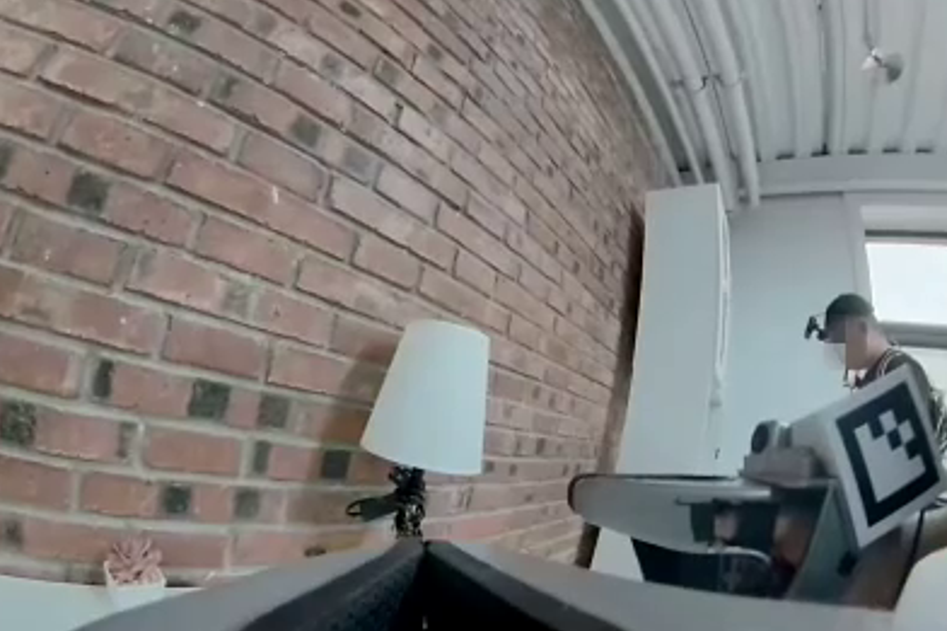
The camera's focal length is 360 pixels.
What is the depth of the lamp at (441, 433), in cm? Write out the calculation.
Actual size ≈ 13.6 cm
Opposite edges: (375, 408), (481, 449)
Size in pixels = √((481 - 375)² + (449 - 408)²) = 114 px
Depth = focal length × actual size / size in pixels = 360 × 13.6 / 114 = 42.9 cm
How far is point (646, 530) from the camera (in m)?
0.154
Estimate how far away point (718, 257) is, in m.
0.955
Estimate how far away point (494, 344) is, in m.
0.693
